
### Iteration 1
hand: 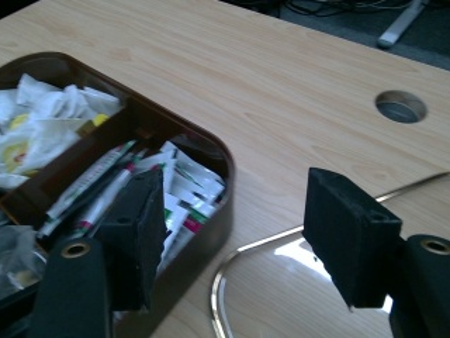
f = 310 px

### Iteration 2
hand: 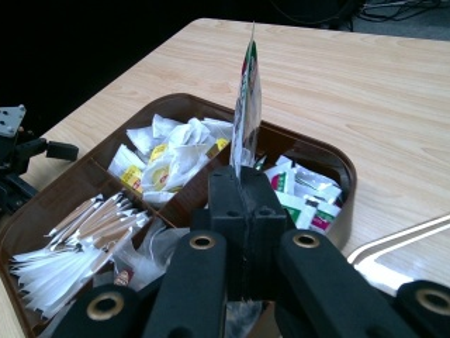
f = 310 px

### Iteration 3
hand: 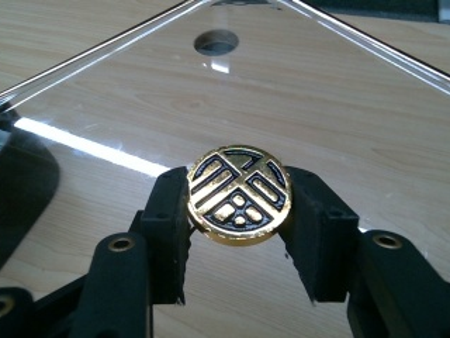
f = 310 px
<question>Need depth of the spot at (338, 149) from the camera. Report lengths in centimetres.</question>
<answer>In camera coordinates, the spot at (338, 149) has a depth of 25.2 centimetres.</answer>
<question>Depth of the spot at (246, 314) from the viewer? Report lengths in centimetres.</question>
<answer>The estimated depth of the spot at (246, 314) from the camera is 18.6 centimetres.</answer>
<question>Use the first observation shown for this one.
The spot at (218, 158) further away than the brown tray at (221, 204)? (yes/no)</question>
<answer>Yes</answer>
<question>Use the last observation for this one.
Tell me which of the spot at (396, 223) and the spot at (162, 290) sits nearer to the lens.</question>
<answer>Comparing how far the spot at (396, 223) and the spot at (162, 290) are from the camera, the nearer is the spot at (162, 290).</answer>
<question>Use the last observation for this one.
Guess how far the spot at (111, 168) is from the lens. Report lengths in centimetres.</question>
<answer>The camera sees the spot at (111, 168) at a depth of 25.0 centimetres.</answer>
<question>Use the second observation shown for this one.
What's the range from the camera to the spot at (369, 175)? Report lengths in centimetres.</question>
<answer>From the look of it, the spot at (369, 175) is 29.6 centimetres from the camera.</answer>
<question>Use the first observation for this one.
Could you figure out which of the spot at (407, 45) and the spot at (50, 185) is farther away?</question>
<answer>In terms of distance to the camera, between the spot at (407, 45) and the spot at (50, 185) the larger belongs to the spot at (407, 45).</answer>
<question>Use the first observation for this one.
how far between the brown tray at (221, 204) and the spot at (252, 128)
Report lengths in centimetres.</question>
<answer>The brown tray at (221, 204) and the spot at (252, 128) are 14.0 centimetres apart.</answer>
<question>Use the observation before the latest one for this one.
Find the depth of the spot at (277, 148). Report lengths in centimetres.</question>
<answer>The camera is separated from the spot at (277, 148) by 29.7 centimetres.</answer>
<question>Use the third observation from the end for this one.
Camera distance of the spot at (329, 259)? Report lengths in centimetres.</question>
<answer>Seen from the camera, the spot at (329, 259) lies at a depth of 8.7 centimetres.</answer>
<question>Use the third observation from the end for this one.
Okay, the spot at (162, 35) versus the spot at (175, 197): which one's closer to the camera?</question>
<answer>Of the spot at (162, 35) and the spot at (175, 197), the lower depth value goes to the spot at (175, 197).</answer>
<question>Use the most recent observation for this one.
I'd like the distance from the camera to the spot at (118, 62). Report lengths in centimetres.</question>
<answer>Seen from the camera, the spot at (118, 62) lies at a depth of 33.0 centimetres.</answer>
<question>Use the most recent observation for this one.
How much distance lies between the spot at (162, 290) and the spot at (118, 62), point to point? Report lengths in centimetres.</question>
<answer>The vector from the spot at (162, 290) to the spot at (118, 62) has a length of 31.3 centimetres.</answer>
